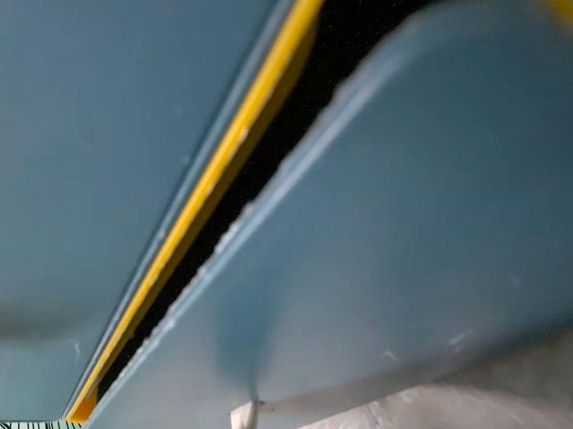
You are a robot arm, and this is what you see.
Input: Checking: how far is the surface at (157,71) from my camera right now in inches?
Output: 1.6
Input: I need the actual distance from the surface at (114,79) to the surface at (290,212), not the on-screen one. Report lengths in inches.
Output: 1.0
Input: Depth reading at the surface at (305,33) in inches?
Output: 1.7
